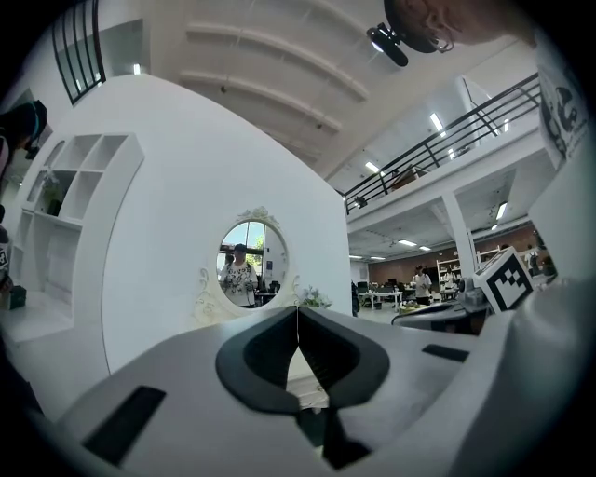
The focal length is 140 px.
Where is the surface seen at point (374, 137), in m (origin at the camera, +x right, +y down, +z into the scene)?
(2.043, -2.659, 2.945)

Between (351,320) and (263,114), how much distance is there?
480.9cm

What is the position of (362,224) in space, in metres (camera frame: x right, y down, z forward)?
(1.507, -0.336, 3.040)

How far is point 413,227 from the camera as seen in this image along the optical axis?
10.318 ft

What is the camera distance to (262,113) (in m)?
3.12

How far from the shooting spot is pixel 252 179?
37.76 inches

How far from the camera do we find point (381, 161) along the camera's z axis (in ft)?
12.41

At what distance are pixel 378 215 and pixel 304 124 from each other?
11.156 ft

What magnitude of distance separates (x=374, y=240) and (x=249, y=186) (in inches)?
160.88

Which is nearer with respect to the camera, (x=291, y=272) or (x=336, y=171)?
(x=291, y=272)

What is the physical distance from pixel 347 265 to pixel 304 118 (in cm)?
430.9

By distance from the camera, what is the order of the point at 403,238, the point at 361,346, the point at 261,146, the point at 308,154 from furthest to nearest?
1. the point at 308,154
2. the point at 403,238
3. the point at 261,146
4. the point at 361,346

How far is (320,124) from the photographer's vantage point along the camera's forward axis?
3.49m

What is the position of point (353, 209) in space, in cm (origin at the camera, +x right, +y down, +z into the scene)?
(145.2, -76.0, 343.0)

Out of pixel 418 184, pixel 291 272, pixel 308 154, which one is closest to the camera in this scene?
pixel 291 272

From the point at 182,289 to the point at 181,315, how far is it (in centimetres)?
14.3

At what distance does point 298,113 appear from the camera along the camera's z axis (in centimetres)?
319.4

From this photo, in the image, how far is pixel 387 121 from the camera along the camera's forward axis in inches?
97.15

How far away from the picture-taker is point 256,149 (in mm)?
1049

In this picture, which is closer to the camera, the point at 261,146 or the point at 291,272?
the point at 291,272

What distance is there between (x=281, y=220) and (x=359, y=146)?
3779 millimetres

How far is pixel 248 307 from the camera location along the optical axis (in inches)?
29.79
